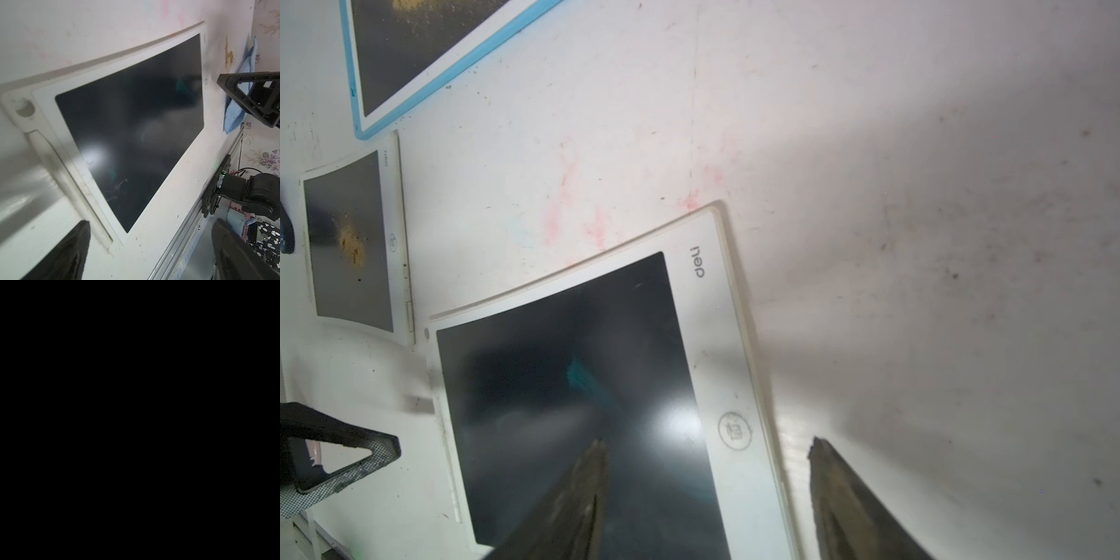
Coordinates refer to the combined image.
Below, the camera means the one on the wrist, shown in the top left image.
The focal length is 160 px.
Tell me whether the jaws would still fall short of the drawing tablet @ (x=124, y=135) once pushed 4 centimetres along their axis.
yes
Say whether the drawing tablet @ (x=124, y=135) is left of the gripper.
yes
